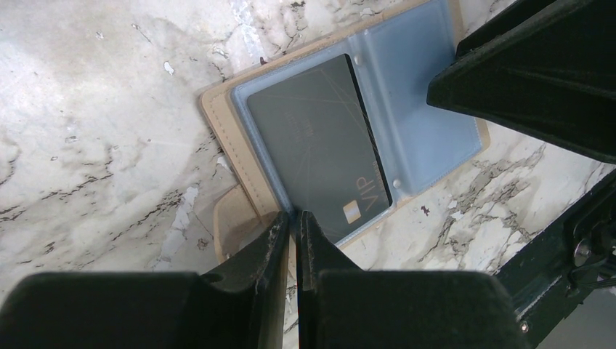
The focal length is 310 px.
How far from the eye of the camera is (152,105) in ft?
0.399

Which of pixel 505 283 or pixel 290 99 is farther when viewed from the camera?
pixel 505 283

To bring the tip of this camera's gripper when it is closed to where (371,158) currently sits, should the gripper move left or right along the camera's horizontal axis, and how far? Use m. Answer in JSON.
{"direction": "right", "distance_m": 0.039}

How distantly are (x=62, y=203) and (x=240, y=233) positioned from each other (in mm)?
68

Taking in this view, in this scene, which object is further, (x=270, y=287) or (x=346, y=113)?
(x=346, y=113)

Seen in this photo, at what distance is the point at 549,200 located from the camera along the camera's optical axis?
27.6 centimetres

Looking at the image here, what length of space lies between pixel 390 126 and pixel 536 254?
0.725 ft

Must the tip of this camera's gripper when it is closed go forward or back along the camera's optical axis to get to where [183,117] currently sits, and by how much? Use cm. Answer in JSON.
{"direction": "back", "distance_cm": 2.2}

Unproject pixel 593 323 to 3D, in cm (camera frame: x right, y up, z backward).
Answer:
(32.6, -16.7, -36.1)

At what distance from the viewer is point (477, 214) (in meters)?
0.231

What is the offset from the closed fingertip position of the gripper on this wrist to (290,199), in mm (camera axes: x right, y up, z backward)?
(-2, 9, -1)

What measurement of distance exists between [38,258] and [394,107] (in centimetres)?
16.8

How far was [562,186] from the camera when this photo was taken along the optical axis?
0.926ft

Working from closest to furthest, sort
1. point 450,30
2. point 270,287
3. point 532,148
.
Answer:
point 270,287, point 450,30, point 532,148

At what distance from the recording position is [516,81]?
128 mm

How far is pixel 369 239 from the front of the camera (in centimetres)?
18.6

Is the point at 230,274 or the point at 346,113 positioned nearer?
the point at 230,274

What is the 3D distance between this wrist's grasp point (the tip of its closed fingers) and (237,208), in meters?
0.028

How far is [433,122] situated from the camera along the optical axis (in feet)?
0.597

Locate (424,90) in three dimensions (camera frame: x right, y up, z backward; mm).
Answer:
(64, 49, -176)

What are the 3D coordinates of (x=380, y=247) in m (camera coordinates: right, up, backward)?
(0.042, -0.042, -0.192)

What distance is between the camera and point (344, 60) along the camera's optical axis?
15.1cm

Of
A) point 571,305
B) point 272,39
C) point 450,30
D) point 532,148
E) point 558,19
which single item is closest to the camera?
point 558,19

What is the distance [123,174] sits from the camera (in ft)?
0.398

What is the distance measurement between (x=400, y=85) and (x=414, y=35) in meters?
0.027

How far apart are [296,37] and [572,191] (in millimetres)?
302

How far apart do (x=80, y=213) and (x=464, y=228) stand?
227mm
